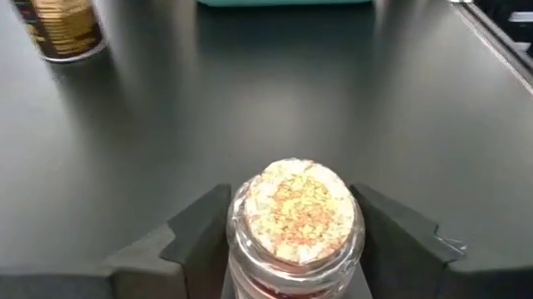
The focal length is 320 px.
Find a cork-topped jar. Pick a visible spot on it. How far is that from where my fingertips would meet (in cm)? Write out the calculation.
Where the fingertips would meet: pixel (292, 197), depth: about 11.0 cm
Cork-topped jar: pixel (295, 222), depth: about 8.1 cm
Forward = object depth - fingertip depth = 8.1 - 11.0 = -2.9 cm
Right of the fingertips: about -0.2 cm
Down from the fingertips: about 0.2 cm
Total distance = sqrt(forward^2 + right^2 + down^2) = sqrt((-2.9)^2 + (-0.2)^2 + 0.2^2) = 2.9 cm
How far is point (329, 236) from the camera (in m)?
0.078
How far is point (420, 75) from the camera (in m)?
0.224
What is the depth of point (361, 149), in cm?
17.6
